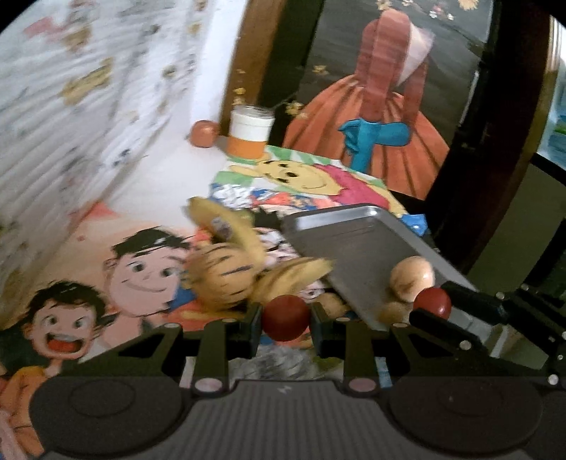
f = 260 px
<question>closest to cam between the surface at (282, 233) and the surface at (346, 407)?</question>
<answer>the surface at (346, 407)</answer>
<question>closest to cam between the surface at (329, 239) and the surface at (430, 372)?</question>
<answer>the surface at (430, 372)</answer>
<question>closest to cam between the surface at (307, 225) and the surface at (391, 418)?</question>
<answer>the surface at (391, 418)</answer>
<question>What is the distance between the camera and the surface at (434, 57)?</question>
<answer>0.602 m</answer>
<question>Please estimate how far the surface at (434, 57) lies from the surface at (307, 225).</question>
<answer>0.807 m</answer>
